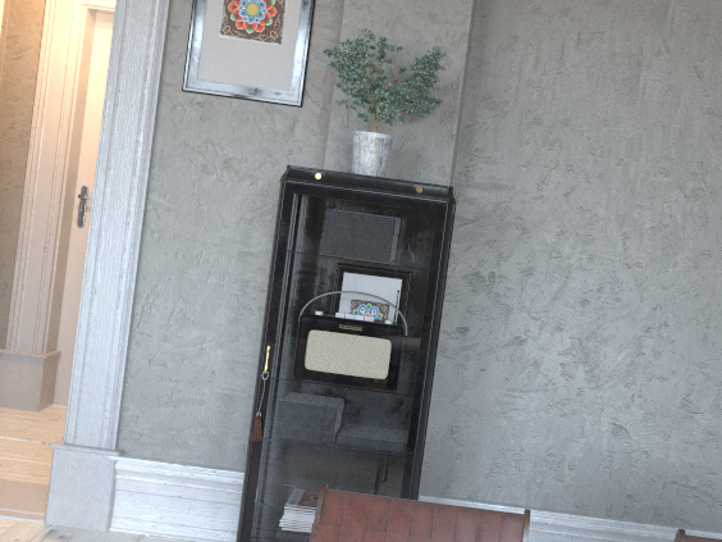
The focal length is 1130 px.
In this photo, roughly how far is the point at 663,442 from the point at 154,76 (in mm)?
2394

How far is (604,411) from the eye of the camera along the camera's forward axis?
4.30 metres

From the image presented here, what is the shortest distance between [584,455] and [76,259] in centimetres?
338

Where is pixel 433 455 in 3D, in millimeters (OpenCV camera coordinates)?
(281, 710, 4387)

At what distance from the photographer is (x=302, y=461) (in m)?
3.81

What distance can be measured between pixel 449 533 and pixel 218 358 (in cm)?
198

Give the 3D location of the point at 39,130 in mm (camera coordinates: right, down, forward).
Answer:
(-1714, -760, 6342)

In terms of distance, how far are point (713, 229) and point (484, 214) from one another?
882mm

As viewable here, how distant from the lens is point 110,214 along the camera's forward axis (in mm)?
4452

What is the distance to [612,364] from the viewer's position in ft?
14.1

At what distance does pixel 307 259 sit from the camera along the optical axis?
12.4ft

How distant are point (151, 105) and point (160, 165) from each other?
23 centimetres

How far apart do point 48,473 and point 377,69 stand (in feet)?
8.08

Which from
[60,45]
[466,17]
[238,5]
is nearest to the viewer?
[466,17]

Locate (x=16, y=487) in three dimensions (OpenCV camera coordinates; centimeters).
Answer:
(-141, 89, 491)

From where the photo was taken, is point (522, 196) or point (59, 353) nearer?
point (522, 196)

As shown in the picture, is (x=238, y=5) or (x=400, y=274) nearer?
(x=400, y=274)

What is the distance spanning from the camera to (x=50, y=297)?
6410 mm

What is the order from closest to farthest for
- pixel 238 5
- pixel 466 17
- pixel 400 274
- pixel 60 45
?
pixel 400 274 < pixel 466 17 < pixel 238 5 < pixel 60 45

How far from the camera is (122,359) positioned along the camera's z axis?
4.47 m

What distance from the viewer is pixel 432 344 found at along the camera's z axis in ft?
12.3

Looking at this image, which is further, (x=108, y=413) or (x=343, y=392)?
(x=108, y=413)

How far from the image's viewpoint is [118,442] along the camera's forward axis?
4521 millimetres
